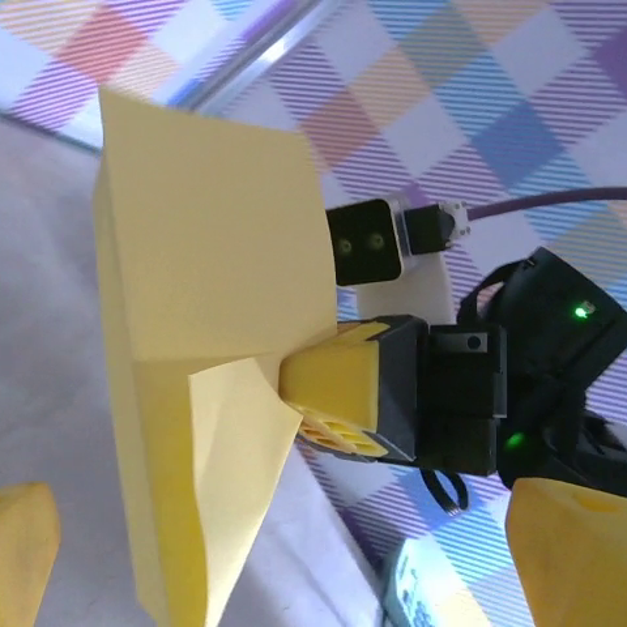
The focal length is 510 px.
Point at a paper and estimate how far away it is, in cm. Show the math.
Location: (218, 280)
Edges: (205, 118), (237, 573)
Apparent span = sqrt((237 - 205)^2 + (573 - 118)^2) = 456 px
Real span: about 15.5 cm
Depth = focal length * real span / apparent span = 510 * 15.5 / 456 = 17.3 cm
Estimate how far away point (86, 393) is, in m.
0.428
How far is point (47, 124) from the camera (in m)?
0.668
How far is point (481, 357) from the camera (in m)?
0.224
